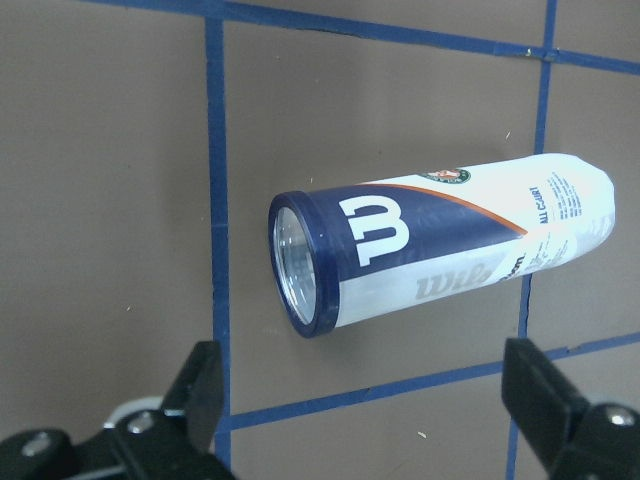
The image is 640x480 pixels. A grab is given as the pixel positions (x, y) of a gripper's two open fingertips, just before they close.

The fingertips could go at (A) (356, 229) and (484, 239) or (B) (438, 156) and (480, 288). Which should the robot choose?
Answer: B

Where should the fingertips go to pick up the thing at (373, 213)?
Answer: [[452, 151], [460, 298]]

